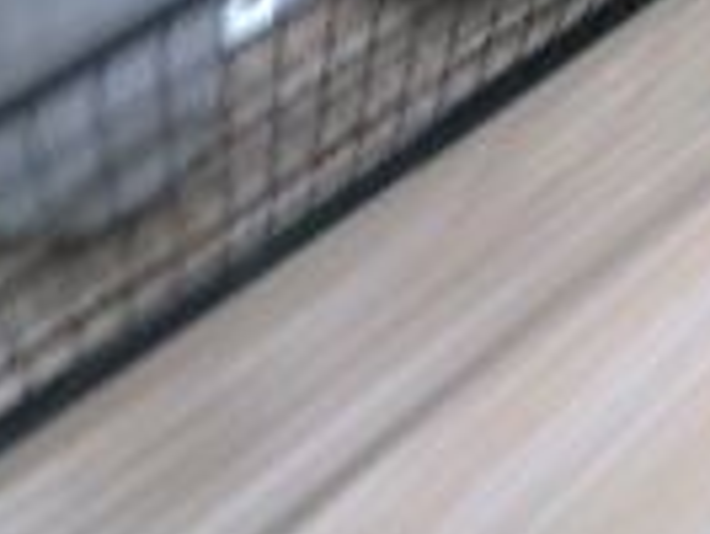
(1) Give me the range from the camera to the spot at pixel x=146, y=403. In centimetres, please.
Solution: 25.4 cm.
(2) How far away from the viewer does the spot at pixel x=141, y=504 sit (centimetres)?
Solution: 24.2 cm.
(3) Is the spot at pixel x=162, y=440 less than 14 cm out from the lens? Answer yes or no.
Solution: No
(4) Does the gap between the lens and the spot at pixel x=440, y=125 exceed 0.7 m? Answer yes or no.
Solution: No
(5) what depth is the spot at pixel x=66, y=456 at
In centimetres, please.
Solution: The camera is 24.6 cm from the spot at pixel x=66, y=456.
